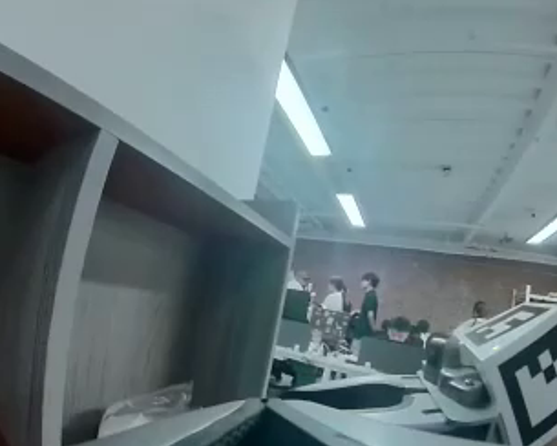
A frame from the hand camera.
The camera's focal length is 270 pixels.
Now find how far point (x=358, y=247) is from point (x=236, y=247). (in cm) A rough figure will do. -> About 410 cm.
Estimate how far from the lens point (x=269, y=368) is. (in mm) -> About 308 mm.
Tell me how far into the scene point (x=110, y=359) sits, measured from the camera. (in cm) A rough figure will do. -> About 25 cm.
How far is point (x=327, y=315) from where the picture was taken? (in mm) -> About 2476 mm.
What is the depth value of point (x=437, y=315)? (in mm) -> About 3655 mm.
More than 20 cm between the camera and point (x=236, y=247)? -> Yes.
